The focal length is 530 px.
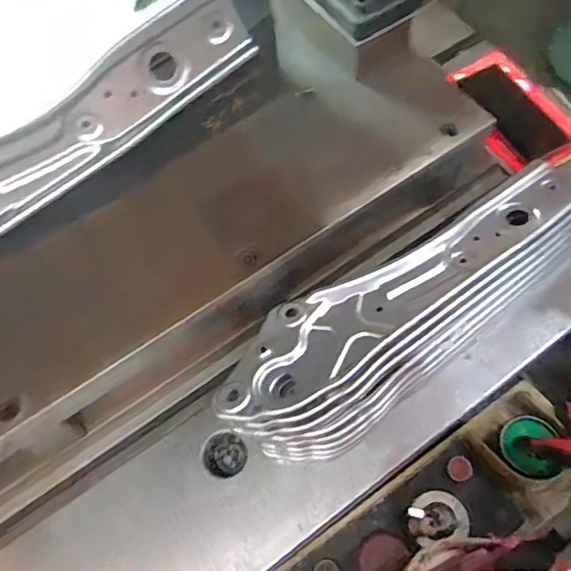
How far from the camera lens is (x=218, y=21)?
470 millimetres

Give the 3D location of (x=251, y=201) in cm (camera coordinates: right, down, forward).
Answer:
(-3.3, -8.3, 53.4)

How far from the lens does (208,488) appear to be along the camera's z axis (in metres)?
0.551

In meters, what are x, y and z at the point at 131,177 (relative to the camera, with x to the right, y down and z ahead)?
(-0.142, -0.100, 0.507)

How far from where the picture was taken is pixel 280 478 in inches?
21.47

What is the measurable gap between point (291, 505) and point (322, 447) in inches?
2.98

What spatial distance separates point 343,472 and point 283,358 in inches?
5.59

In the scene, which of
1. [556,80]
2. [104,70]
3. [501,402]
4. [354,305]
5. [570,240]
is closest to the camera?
[104,70]

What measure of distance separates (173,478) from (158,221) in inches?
10.32

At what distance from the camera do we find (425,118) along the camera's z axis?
1.862ft

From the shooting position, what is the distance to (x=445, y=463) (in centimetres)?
65.2

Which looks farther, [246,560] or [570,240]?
[570,240]

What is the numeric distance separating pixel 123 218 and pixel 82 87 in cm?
11.8

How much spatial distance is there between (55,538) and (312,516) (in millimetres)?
252

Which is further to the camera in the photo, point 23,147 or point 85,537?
point 85,537

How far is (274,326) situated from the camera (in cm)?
52.0

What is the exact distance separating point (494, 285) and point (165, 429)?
381mm

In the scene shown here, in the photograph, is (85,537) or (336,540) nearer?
(85,537)

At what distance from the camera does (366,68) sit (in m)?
0.586

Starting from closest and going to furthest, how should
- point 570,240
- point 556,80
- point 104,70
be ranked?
point 104,70
point 570,240
point 556,80

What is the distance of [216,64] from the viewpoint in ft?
1.607

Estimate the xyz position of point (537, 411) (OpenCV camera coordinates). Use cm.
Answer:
(32.3, 16.1, 66.7)

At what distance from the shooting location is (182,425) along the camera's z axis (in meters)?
0.572
